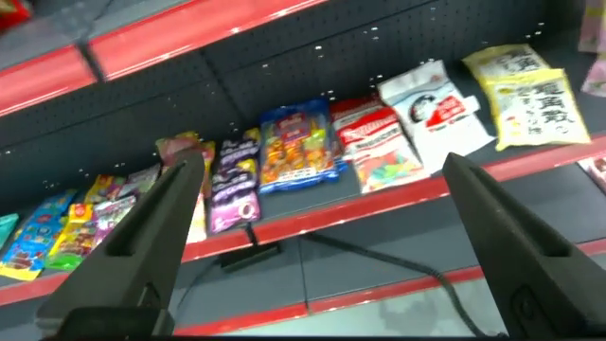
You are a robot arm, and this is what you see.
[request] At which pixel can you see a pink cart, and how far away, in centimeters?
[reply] Not found
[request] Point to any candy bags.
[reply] [294, 147]
